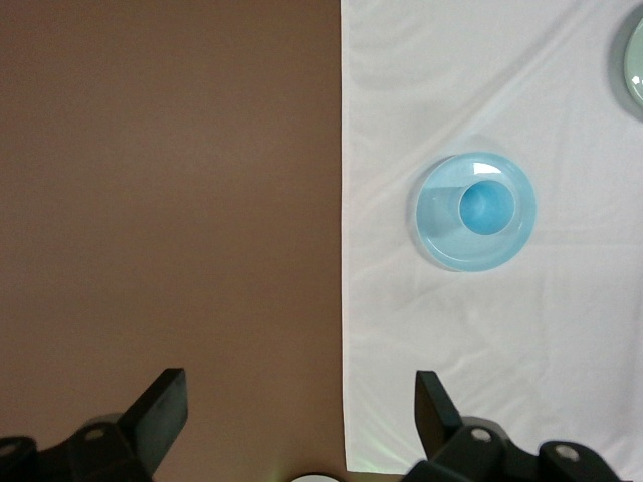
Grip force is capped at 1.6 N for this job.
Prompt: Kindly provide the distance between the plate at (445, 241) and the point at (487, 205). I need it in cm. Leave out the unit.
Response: 8.3

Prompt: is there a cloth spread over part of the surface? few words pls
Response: Yes, on the right side.

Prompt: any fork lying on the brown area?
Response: No, there is no fork on the brown area.

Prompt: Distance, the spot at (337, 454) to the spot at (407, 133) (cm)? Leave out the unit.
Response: 55.4

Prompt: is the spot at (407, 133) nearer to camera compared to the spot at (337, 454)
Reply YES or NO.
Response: YES

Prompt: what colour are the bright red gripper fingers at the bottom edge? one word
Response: Black

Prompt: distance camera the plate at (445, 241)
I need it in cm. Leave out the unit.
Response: 61.0

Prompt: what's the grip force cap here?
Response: The grip force cap is 1.6 N.

